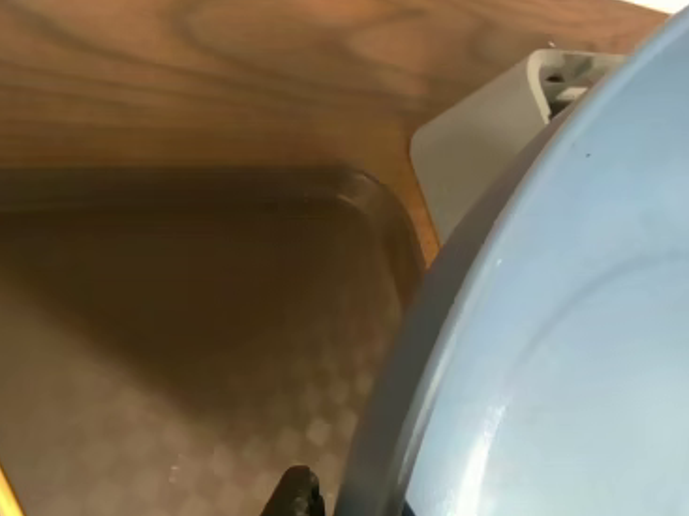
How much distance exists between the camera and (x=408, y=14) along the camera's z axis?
0.460 metres

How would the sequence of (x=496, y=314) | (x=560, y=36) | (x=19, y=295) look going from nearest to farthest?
(x=496, y=314) → (x=19, y=295) → (x=560, y=36)

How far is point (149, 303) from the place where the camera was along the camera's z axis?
0.286 metres

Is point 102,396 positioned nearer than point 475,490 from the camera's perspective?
No

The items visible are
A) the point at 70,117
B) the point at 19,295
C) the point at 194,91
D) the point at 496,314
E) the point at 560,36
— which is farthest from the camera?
the point at 560,36

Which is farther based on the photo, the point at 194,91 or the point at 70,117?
the point at 194,91

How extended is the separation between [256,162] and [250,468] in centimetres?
16.5

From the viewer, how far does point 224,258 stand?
31.5 centimetres

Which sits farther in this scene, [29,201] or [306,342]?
[306,342]

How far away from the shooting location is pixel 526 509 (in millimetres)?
121

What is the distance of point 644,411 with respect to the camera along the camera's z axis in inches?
5.20

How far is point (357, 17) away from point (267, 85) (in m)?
0.104

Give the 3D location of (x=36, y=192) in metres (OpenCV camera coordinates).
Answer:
(-0.139, -0.030, 0.274)

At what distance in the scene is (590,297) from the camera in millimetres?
125

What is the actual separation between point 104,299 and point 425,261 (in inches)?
7.62

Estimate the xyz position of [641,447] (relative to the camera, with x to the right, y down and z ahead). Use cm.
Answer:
(6.5, 4.2, 13.2)

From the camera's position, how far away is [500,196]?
83 mm

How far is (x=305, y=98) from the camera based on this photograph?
1.250ft

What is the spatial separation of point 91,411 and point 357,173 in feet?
0.660

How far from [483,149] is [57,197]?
0.232 meters

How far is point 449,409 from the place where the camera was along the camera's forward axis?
0.362 feet

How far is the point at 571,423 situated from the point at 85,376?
0.210 m

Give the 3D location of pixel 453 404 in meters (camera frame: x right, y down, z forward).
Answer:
(0.020, 0.027, 0.111)
